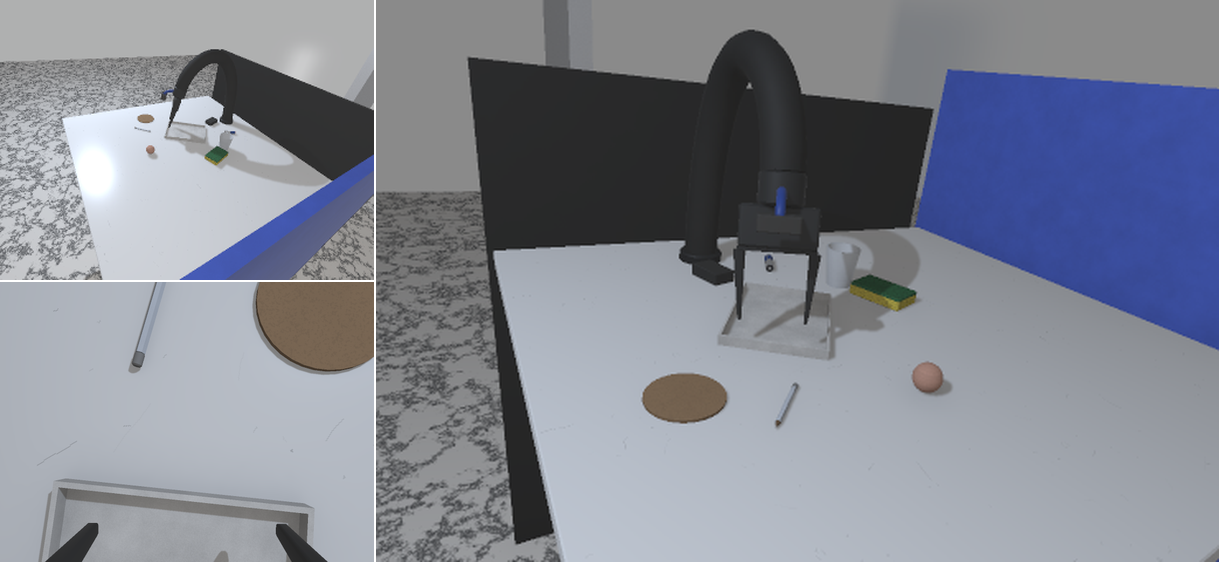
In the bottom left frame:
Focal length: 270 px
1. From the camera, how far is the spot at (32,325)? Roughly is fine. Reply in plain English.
The distance between the camera and the spot at (32,325) comes out to 208 millimetres.
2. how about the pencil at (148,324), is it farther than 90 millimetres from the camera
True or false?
true
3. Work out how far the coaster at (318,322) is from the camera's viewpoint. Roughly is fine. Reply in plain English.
The distance between the camera and the coaster at (318,322) comes out to 195 millimetres.
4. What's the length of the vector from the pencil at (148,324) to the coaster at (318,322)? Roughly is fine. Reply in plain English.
Taking depth into account, the pencil at (148,324) and the coaster at (318,322) are 124 millimetres apart.
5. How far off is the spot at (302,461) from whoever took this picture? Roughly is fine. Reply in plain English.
The spot at (302,461) is at a depth of 189 millimetres.
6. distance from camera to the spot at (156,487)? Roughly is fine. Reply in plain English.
From the lens, the spot at (156,487) is about 191 millimetres away.
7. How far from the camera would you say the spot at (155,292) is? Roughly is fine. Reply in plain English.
The depth of the spot at (155,292) is 199 millimetres.
